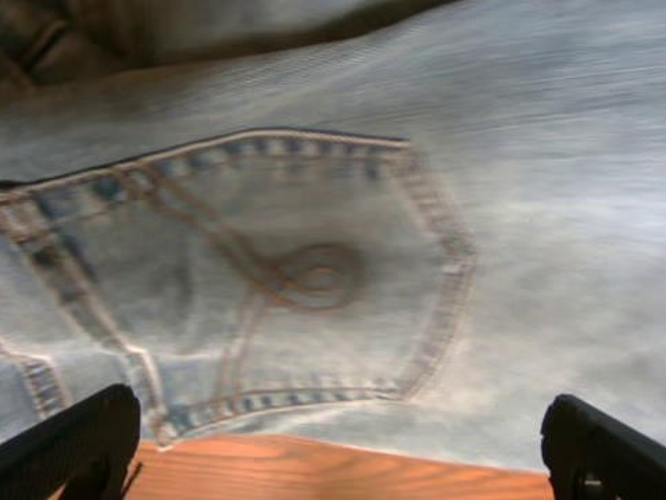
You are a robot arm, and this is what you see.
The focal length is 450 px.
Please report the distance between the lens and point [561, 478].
3 inches
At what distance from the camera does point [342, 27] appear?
5 inches
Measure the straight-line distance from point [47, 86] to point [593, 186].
8 inches
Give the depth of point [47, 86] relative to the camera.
6 inches
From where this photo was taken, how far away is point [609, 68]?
6 inches
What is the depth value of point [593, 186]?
7 inches
